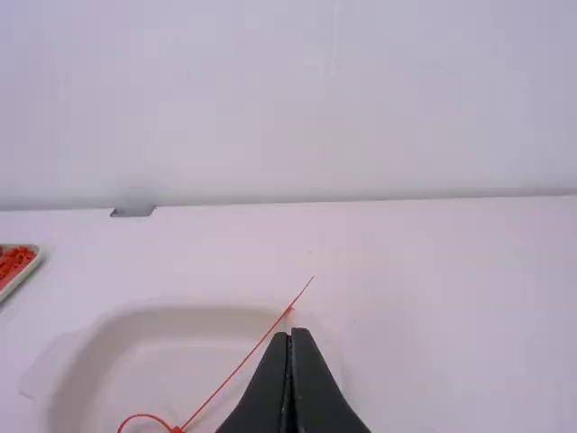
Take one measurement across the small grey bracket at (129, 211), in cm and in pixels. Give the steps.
Physical size ≈ 6.8 cm
Endpoints: (112, 211), (152, 211)
Size in pixels = 152 - 112 = 40 px
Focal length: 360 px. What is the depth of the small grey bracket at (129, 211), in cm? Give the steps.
Distance = focal length * physical size / size in pixels = 360 * 6.8 / 40 = 61.2 cm
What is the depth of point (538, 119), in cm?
53.9
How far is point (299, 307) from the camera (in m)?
0.376
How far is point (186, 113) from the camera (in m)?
0.523
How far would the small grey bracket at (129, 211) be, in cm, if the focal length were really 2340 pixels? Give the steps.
Distance = focal length * physical size / size in pixels = 2340 * 6.8 / 40 = 397.8 cm
